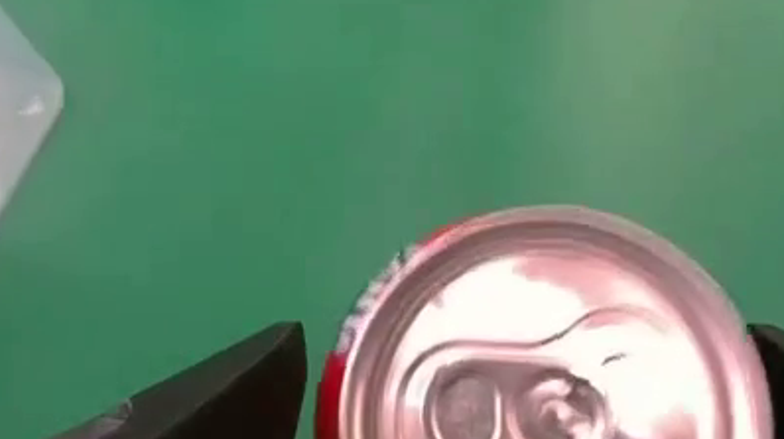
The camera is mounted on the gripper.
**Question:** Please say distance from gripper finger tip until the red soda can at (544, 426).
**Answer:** 2.7 cm.

